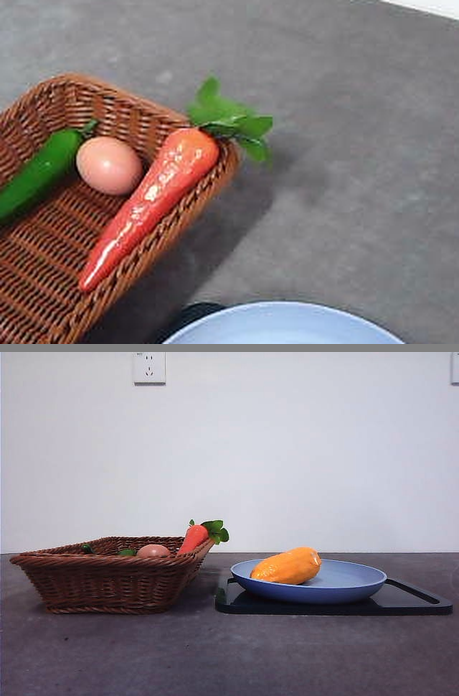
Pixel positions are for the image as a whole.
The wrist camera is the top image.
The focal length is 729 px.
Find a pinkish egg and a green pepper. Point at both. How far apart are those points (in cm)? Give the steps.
Pinkish egg: pixel (109, 164), depth ≈ 54.8 cm
Green pepper: pixel (12, 193), depth ≈ 56.0 cm
Gap in the image plane ≈ 7.8 cm
Depth gap = 56.0 - 54.8 = 1.2 cm
Distance = sqrt(gap in the image plane^2 + depth gap^2) = sqrt(7.8^2 + 1.2^2) = 7.9 cm
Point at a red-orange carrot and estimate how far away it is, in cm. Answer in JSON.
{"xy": [146, 203], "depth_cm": 49.6}
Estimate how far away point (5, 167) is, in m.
0.586
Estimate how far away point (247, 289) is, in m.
0.514
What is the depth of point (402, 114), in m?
0.615
